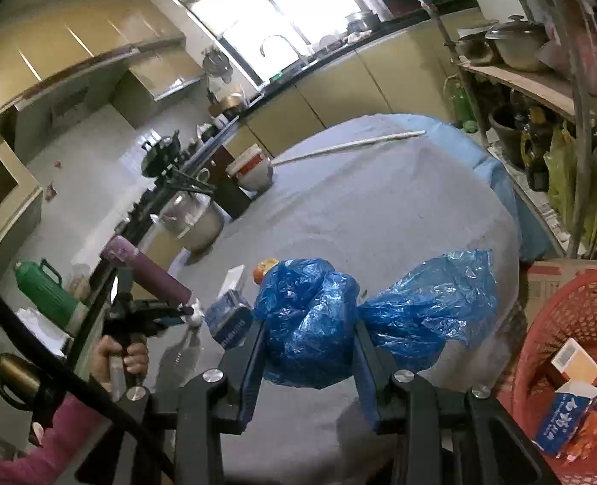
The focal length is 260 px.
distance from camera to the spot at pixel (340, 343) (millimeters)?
about 107 mm
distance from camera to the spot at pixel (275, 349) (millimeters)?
about 113 mm
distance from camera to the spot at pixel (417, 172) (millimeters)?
about 368 mm
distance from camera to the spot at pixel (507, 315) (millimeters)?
about 213 mm
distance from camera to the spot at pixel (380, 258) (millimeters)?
about 308 mm
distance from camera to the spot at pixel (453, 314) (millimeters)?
about 111 mm
